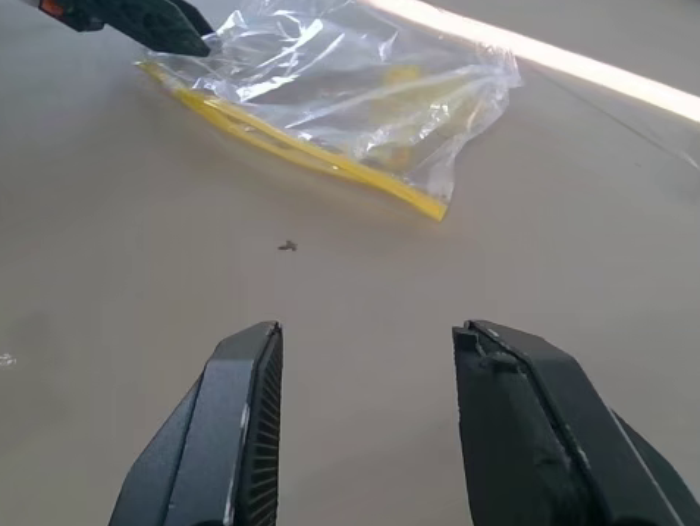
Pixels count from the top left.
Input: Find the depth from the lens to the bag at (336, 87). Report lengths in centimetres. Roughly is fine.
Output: That's 36 centimetres.
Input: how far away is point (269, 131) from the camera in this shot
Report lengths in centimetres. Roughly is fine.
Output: It's about 32 centimetres away.
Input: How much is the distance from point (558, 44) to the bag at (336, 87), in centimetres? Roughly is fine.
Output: About 16 centimetres, straight-line.
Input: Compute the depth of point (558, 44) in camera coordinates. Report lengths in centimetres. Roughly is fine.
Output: Estimated at 40 centimetres.
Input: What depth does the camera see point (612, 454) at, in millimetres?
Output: 63 millimetres from the camera.
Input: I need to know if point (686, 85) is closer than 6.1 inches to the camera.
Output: no
